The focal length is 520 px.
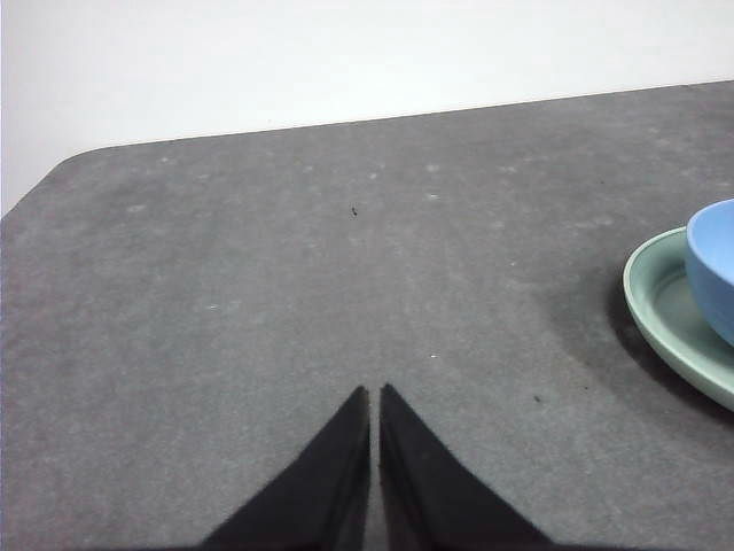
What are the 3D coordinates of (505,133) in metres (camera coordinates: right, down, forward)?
(0.154, -0.170, 0.621)

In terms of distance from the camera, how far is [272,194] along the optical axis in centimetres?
51.8

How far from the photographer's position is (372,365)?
30.2cm

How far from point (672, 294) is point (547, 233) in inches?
4.45

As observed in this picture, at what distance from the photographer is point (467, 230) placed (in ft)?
1.42

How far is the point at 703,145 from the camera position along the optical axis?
55.0 cm

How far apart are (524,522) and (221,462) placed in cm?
21.3

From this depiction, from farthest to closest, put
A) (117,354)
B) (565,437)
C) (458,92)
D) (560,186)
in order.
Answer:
(458,92)
(560,186)
(117,354)
(565,437)

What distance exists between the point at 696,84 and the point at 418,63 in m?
0.41

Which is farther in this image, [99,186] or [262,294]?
[99,186]

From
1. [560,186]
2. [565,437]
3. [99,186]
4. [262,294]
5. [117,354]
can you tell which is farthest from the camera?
[99,186]

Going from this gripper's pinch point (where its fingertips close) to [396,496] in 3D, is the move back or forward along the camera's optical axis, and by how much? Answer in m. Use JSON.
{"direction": "back", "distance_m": 0.029}

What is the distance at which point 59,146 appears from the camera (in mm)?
665

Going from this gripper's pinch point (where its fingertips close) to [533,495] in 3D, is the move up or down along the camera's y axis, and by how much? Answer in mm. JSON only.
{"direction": "down", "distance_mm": 66}

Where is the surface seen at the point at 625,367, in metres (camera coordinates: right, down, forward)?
(0.138, 0.051, 0.288)

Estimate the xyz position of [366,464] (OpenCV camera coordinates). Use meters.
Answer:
(-0.002, 0.039, 0.109)

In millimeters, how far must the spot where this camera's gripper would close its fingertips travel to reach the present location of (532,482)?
144

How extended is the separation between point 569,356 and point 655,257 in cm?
9.2

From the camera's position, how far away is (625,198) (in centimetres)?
46.1

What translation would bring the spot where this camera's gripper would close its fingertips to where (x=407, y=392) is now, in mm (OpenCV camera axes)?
(17, 33, 161)

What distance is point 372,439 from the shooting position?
25.7cm

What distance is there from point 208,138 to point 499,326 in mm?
504

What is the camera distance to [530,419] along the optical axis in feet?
0.86

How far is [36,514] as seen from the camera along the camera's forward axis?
23.5 cm

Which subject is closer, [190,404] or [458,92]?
[190,404]

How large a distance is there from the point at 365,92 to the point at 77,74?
0.35 metres

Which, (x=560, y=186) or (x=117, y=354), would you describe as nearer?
(x=117, y=354)
